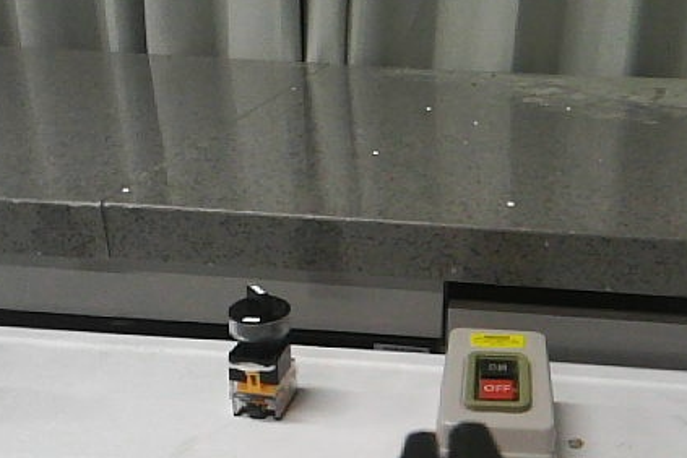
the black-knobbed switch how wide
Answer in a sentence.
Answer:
The estimated width of the black-knobbed switch is 3.3 centimeters.
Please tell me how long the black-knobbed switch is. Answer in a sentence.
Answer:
The overall length of the black-knobbed switch works out to 7.6 centimeters.
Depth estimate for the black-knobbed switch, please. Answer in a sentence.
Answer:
The depth of the black-knobbed switch is 44.5 centimeters.
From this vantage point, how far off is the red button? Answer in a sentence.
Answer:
From the viewpoint of this photo, the red button is 40.2 centimeters away.
